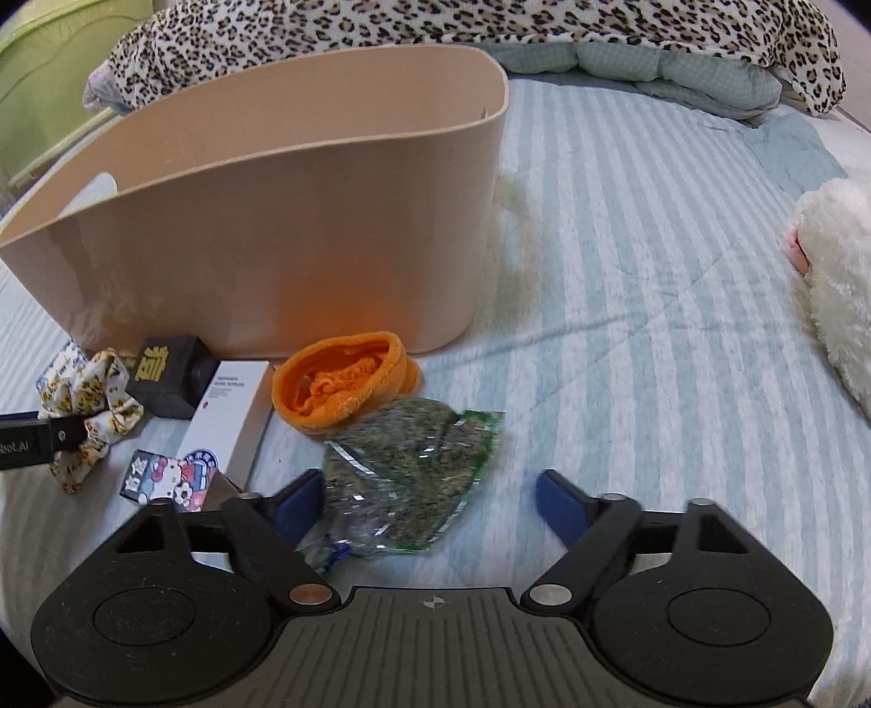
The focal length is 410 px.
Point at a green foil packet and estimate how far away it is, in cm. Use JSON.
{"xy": [414, 469], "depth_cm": 13.6}
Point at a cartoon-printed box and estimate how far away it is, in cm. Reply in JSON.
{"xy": [169, 482], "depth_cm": 13.4}
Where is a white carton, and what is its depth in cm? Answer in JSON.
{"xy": [234, 420], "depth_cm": 16.0}
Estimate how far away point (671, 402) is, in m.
0.168
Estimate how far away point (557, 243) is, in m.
0.237
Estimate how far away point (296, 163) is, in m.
0.102
